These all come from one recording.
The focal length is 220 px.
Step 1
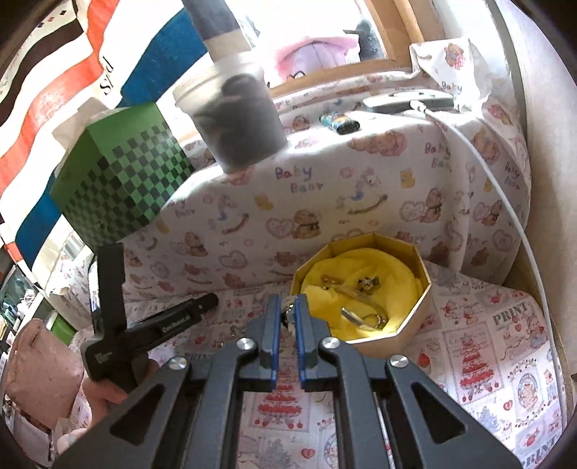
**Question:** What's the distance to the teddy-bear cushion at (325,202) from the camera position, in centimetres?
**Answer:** 18.9 cm.

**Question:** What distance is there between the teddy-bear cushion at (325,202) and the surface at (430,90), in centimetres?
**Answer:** 18.6 cm.

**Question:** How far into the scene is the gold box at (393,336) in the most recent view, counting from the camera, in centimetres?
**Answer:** 12.2 cm.

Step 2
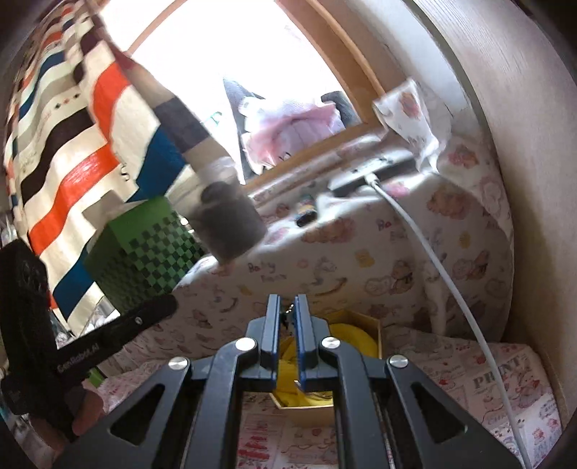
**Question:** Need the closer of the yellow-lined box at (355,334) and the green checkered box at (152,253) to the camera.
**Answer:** The yellow-lined box.

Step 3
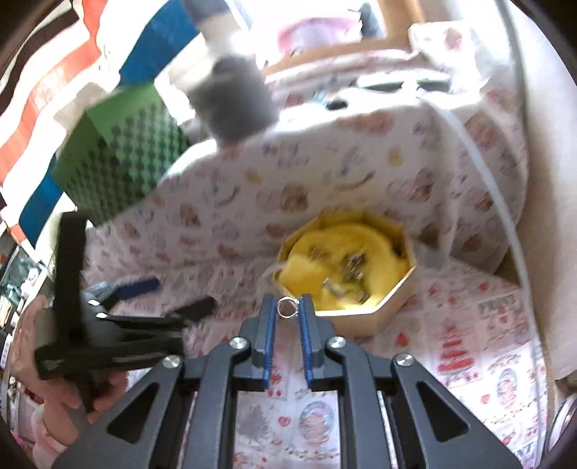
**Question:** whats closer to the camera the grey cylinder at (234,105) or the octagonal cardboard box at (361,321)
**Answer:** The octagonal cardboard box.

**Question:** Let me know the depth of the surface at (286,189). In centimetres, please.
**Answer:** 20.9 cm.

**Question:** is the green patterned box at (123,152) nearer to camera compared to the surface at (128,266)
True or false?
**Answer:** True.

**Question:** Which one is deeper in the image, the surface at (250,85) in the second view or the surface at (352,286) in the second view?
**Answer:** The surface at (250,85) in the second view.

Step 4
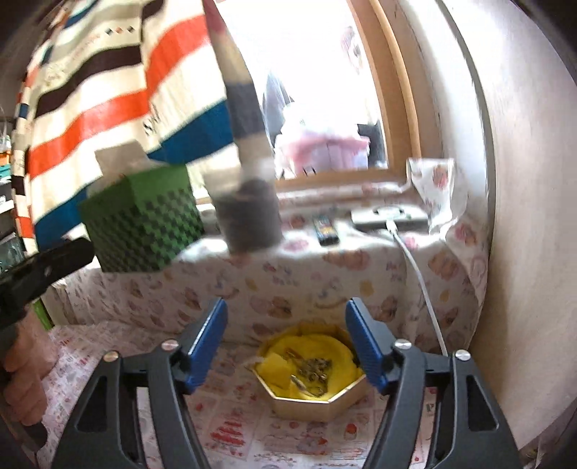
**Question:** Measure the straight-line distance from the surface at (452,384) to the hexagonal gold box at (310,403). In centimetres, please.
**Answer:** 14.5 cm.

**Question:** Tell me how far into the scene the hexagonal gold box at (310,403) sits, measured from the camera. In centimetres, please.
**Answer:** 15.4 cm.

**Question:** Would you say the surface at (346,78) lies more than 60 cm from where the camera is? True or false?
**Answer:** False.

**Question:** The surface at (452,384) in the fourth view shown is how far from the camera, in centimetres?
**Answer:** 4.8 cm.

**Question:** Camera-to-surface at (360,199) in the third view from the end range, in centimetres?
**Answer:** 18.1 cm.

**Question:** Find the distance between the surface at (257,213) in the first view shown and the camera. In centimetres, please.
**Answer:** 21.0 cm.

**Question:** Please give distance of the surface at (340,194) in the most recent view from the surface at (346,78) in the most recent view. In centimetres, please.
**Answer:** 25.0 cm.

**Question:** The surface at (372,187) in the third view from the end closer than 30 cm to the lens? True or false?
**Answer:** True.

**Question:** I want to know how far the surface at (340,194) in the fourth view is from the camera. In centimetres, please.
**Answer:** 31.1 cm.

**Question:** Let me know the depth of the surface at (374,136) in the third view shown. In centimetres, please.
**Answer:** 15.2 cm.

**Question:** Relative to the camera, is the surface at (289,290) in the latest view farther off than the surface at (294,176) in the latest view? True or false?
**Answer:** False.

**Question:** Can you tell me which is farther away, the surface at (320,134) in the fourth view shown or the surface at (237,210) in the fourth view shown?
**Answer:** The surface at (320,134) in the fourth view shown.

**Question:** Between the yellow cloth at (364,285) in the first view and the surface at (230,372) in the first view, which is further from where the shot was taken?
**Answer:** The yellow cloth at (364,285) in the first view.

